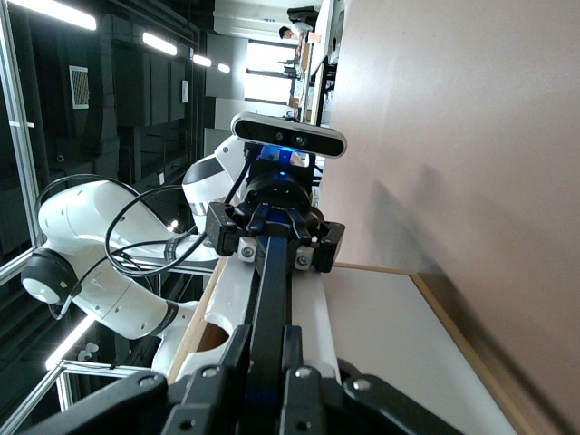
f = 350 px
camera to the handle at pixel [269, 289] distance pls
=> It's 18 centimetres away.
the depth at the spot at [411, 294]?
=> Looks like 33 centimetres.
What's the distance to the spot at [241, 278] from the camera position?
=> About 25 centimetres from the camera.
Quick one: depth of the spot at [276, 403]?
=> 12 centimetres or so.
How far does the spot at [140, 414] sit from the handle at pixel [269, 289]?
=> approx 9 centimetres
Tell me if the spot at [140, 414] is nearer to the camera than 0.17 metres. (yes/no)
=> Yes
